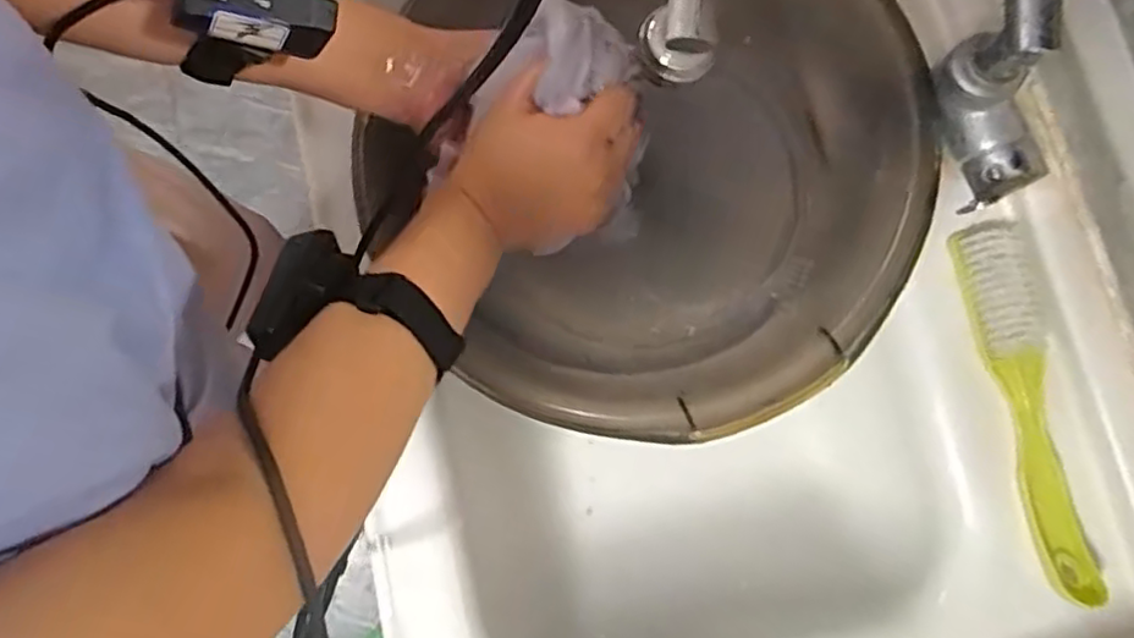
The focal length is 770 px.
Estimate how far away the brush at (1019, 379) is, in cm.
49.1
